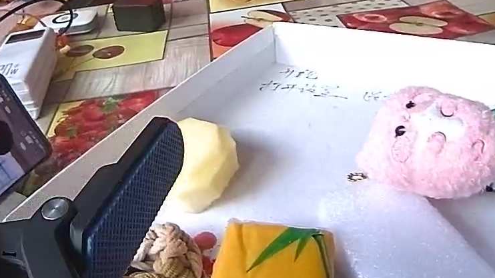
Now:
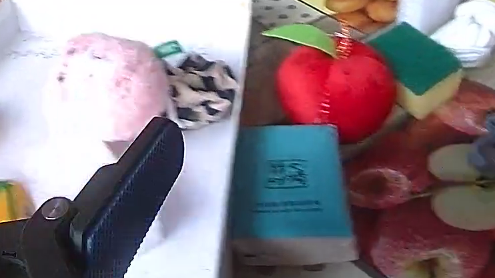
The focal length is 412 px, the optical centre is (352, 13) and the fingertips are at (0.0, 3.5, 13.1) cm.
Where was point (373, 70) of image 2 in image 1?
out of view
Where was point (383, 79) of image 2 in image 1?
out of view
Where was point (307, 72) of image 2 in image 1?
out of view
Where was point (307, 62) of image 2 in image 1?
out of view
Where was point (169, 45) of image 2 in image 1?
out of view
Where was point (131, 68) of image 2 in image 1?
[484, 130]
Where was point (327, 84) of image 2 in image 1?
out of view
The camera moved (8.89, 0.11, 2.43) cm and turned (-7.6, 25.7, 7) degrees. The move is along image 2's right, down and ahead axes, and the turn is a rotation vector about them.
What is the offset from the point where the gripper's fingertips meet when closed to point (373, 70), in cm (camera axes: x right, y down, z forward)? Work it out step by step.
Match in image 1: out of view, so can't triangulate
Estimated depth ≈ 22.9 cm
Right of the camera = (x - centre x) × depth / focal length = (373 - 352) × 22.9 / 412 = 1.2 cm
Down from the camera = (y - centre y) × depth / focal length = (70 - 13) × 22.9 / 412 = 3.2 cm
Offset = (right, down, depth) - fingertips = (1.2, 3.2, 22.9) - (0.0, 3.5, 13.1) = (1.2, -0.3, 9.8) cm
Is that point where the fingertips would close? no
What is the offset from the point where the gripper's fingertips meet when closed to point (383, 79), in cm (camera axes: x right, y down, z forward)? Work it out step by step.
Match in image 1: out of view, so can't triangulate
Estimated depth ≈ 22.8 cm
Right of the camera = (x - centre x) × depth / focal length = (383 - 352) × 22.8 / 412 = 1.7 cm
Down from the camera = (y - centre y) × depth / focal length = (79 - 13) × 22.8 / 412 = 3.7 cm
Offset = (right, down, depth) - fingertips = (1.7, 3.7, 22.8) - (0.0, 3.5, 13.1) = (1.7, 0.2, 9.7) cm
Is that point where the fingertips would close? no
